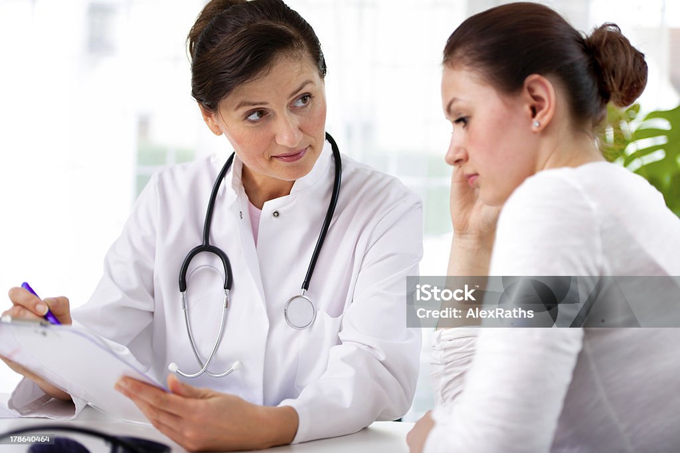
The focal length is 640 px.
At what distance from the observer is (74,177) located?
296 cm

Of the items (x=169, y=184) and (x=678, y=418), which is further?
(x=169, y=184)

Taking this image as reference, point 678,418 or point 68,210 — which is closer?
point 678,418

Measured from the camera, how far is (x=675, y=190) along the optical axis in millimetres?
2008

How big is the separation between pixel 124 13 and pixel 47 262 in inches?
47.4

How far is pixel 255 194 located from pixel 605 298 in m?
0.96

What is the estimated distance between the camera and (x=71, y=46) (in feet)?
9.75

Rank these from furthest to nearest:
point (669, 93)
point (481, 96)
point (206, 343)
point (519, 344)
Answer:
1. point (669, 93)
2. point (206, 343)
3. point (481, 96)
4. point (519, 344)

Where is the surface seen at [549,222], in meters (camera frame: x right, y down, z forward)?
(0.22, 0.00, 0.69)

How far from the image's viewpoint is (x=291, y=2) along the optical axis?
115 inches

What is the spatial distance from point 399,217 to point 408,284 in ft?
0.56

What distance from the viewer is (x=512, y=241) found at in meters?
0.71

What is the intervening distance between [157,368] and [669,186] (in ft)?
5.31

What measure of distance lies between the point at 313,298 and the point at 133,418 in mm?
447

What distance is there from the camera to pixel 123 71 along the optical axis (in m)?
2.98

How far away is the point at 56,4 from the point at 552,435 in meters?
3.00

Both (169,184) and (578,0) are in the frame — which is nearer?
(169,184)

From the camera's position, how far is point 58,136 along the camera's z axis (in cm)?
296

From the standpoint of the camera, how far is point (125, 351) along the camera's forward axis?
128 cm

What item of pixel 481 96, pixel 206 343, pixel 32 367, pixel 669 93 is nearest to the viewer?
pixel 481 96

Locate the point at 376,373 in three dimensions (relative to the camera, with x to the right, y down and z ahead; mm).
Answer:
(68, 269, 1184)

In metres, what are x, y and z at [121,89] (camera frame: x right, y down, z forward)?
(-1.01, -0.63, 2.98)

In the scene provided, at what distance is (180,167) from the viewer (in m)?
1.61
